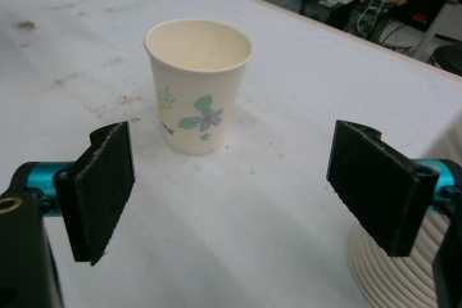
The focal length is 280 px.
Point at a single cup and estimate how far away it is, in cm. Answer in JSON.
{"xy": [198, 82], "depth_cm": 16.7}
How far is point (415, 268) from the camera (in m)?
0.13
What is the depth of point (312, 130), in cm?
25.5
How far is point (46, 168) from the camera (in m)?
0.08
